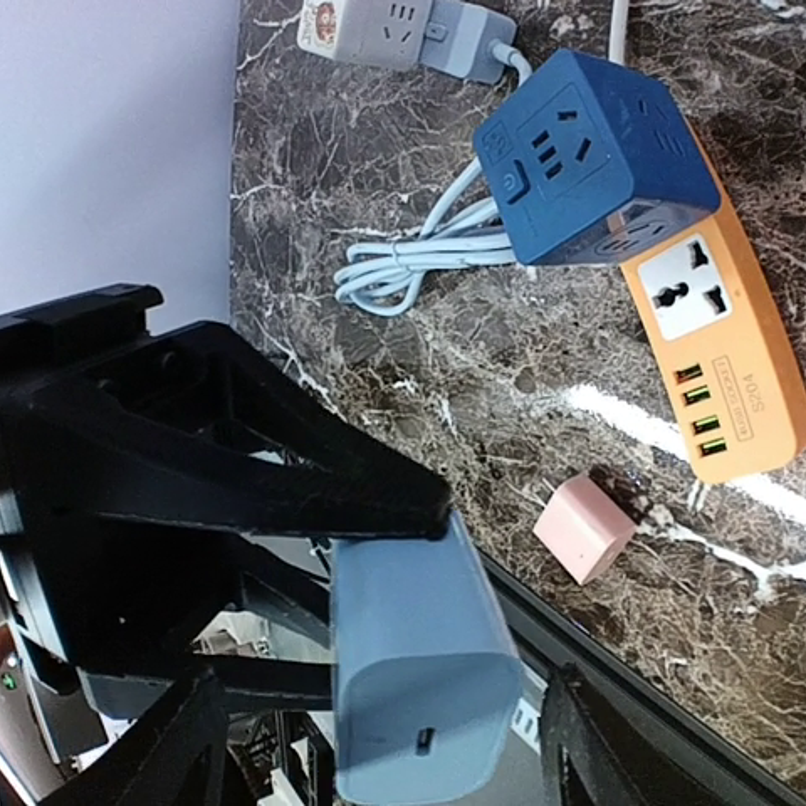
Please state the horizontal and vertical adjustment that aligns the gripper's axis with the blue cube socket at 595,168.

65 mm right, then 84 mm up

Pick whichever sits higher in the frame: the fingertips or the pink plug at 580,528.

the pink plug at 580,528

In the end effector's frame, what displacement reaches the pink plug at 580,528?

98 mm right, then 87 mm down, then 159 mm forward

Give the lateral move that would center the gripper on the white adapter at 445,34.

34 mm right

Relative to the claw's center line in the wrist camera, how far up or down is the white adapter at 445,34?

156 mm up

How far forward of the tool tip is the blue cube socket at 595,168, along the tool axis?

114 mm

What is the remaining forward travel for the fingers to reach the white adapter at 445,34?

281 mm

